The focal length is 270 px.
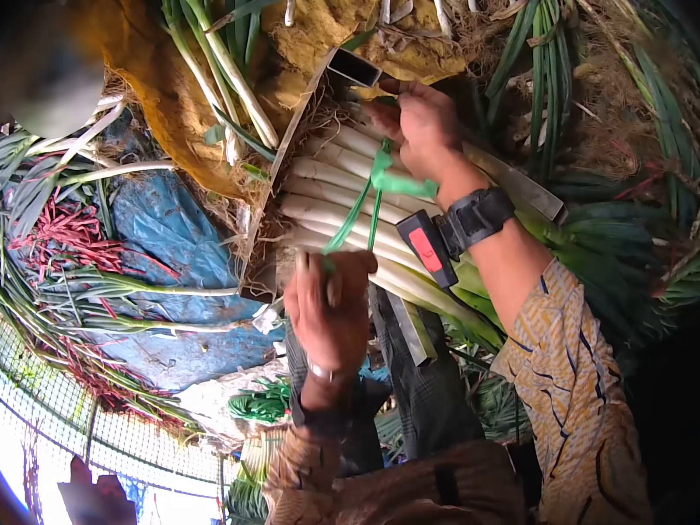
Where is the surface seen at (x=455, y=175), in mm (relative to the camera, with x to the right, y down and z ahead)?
(82, -68, 191)

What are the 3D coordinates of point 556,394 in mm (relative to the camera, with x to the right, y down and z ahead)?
(141, 92, 127)

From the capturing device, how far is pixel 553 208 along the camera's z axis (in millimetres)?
218

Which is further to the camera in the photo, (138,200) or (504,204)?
(138,200)

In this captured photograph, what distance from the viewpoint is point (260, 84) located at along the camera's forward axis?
1.395ft

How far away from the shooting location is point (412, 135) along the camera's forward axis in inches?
8.14

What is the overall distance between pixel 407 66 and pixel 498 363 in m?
0.554

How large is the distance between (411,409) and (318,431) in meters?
0.292

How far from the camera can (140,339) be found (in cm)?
74.9

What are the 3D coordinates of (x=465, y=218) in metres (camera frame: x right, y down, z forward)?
(0.086, -0.033, 0.185)

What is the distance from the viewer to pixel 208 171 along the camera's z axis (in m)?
0.511

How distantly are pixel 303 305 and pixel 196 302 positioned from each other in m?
0.681

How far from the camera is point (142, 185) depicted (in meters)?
0.470

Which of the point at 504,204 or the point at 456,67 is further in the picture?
the point at 456,67

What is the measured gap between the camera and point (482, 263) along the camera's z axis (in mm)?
193

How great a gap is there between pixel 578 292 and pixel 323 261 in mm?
193

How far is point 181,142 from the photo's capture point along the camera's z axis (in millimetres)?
450

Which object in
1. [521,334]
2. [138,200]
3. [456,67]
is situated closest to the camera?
[521,334]

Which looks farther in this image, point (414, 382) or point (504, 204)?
point (414, 382)

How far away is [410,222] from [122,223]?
70.2 cm

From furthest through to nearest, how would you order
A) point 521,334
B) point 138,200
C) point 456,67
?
1. point 138,200
2. point 456,67
3. point 521,334

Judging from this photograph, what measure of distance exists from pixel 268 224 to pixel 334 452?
248 mm

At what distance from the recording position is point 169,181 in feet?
1.610
